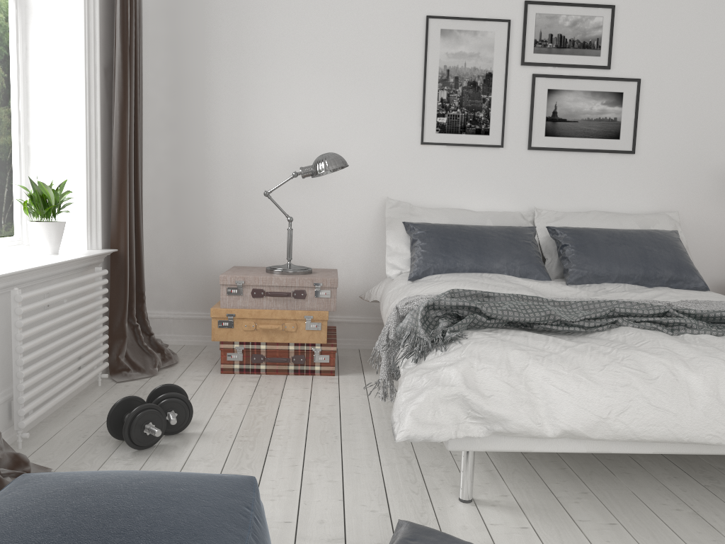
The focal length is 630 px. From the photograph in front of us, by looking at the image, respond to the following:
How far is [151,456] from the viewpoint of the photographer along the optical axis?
2.35 metres

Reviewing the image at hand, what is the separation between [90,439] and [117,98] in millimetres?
1799

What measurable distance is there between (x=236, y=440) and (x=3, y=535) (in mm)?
1533

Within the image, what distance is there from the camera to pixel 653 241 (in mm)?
3690

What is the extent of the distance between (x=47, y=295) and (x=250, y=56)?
6.74ft

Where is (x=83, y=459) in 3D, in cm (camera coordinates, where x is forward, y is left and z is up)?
(230, 102, -69)

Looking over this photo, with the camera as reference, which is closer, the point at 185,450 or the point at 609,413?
the point at 609,413

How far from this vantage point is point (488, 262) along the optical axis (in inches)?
139

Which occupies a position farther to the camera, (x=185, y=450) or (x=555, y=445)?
(x=185, y=450)

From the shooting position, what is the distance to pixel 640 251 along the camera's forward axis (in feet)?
11.9

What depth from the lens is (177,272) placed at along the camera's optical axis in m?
4.12

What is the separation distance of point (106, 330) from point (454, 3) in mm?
2888

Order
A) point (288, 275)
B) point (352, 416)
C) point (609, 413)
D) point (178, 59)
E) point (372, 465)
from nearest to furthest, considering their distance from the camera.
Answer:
point (609, 413) < point (372, 465) < point (352, 416) < point (288, 275) < point (178, 59)

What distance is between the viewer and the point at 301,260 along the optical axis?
163 inches

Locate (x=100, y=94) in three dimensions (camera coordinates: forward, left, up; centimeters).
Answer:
(325, 136, 92)

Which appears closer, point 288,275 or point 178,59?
point 288,275

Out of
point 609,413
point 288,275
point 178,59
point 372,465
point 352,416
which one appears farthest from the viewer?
point 178,59

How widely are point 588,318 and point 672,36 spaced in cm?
272

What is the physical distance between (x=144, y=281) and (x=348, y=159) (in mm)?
1487

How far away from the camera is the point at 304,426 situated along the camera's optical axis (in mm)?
2720

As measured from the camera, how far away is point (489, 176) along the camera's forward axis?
4150 mm

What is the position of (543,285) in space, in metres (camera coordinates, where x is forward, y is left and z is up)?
(3.40, -0.98, -0.07)

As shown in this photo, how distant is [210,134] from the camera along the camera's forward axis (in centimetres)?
403
